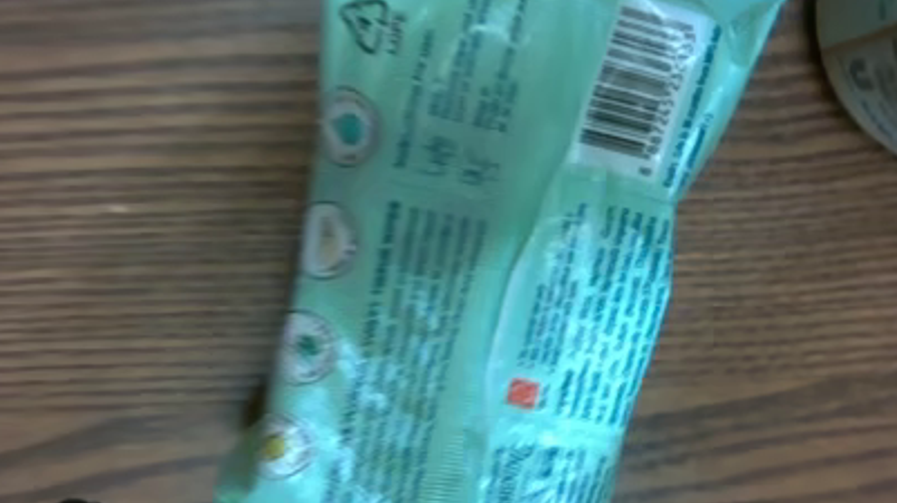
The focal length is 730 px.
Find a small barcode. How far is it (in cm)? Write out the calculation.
Location: (654, 41)
Endpoints: (617, 154), (663, 16)
Size in pixels = √((663 − 617)² + (154 − 16)²) = 145 px
True size ≈ 2.4 cm
Depth = focal length × true size ÷ size in pixels = 730 × 2.4 ÷ 145 = 12.1 cm
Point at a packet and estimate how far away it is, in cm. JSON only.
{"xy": [540, 70], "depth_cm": 12.1}
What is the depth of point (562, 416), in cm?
13.4
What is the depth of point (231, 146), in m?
0.144
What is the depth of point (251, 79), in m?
0.141
